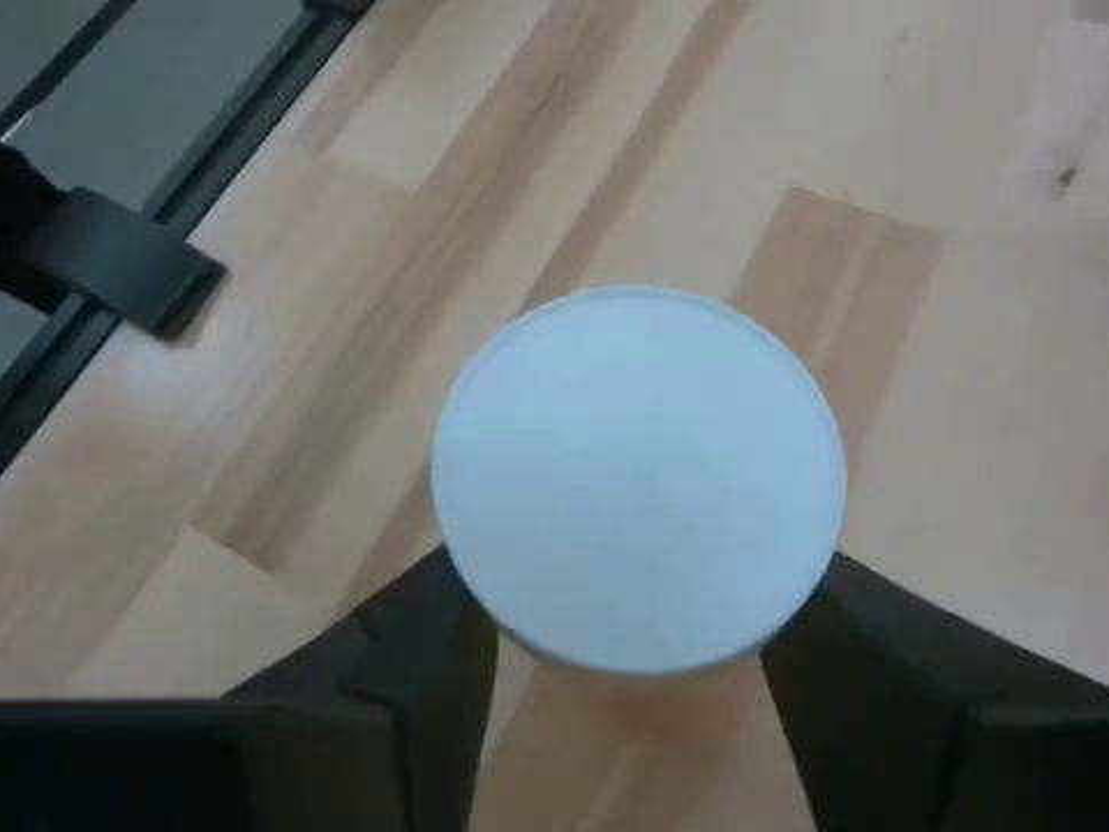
The width of the white cap near [641, 451] is 4.2 cm.
From where the picture was taken, the white cap near [641, 451] is about 7.7 cm away.
